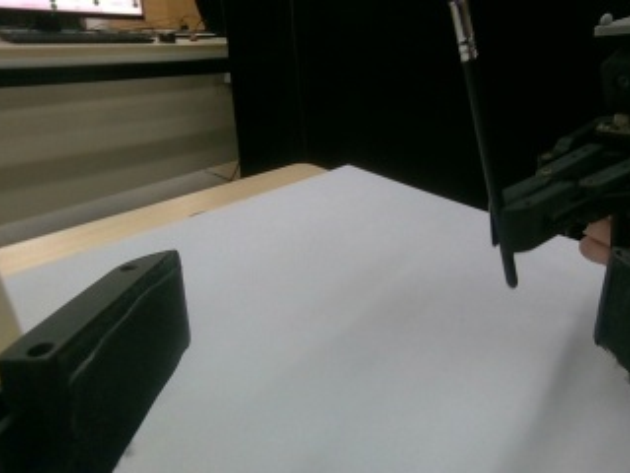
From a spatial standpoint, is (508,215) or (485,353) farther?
(485,353)

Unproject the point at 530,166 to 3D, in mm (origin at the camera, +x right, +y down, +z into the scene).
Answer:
(552, -179, 1048)

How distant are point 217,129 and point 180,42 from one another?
35.1 cm

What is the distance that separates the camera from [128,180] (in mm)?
1635

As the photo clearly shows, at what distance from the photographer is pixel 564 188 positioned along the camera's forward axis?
0.186m

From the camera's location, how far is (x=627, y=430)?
0.254m

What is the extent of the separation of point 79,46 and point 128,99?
214mm

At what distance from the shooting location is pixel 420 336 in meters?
0.330

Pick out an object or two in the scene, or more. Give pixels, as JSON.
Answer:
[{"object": "metal band", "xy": [463, 20]}]

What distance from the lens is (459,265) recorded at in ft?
1.391

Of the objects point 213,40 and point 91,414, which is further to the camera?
point 213,40

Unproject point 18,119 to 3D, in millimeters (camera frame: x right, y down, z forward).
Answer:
(-867, -345, 1323)

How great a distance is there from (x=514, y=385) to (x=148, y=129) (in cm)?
161.0

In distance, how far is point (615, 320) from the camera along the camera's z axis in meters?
0.079

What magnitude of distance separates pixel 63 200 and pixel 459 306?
1.493 meters

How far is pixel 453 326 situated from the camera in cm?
34.1

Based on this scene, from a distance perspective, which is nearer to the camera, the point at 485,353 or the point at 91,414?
the point at 91,414

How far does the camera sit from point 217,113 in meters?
1.813
